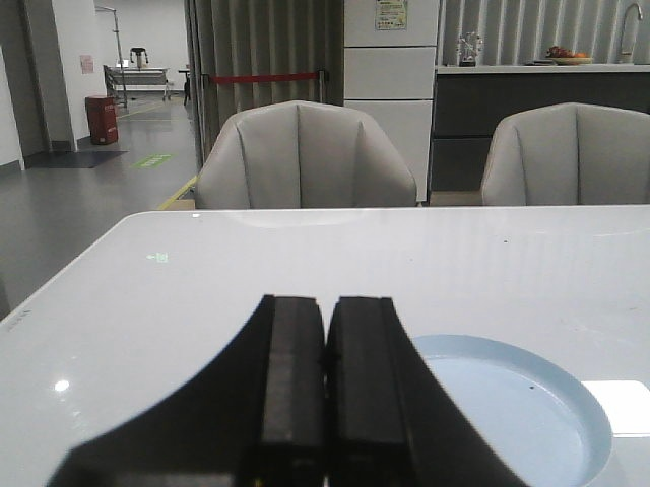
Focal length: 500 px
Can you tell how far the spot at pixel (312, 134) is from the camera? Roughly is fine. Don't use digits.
One thousand one hundred fifty-five millimetres.
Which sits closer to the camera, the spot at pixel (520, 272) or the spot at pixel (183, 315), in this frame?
The spot at pixel (183, 315).
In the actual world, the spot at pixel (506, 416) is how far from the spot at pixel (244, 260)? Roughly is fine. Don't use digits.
Four hundred twelve millimetres.
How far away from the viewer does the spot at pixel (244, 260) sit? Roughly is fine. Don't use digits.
Six hundred ninety-seven millimetres.
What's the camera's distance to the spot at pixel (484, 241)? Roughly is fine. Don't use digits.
Seven hundred fifty-three millimetres.
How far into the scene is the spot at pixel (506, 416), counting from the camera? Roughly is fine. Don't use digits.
Three hundred eighty-seven millimetres.
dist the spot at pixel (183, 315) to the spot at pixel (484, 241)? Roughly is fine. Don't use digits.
Four hundred fifty-one millimetres.
